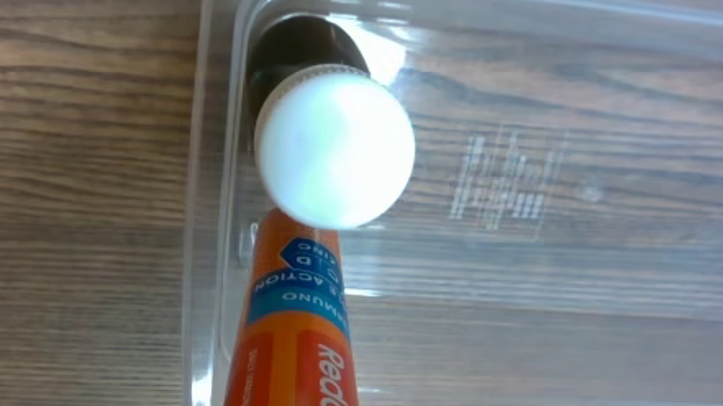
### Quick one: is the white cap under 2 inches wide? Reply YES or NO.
YES

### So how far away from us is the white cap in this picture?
In this image, the depth of the white cap is roughly 3.8 inches.

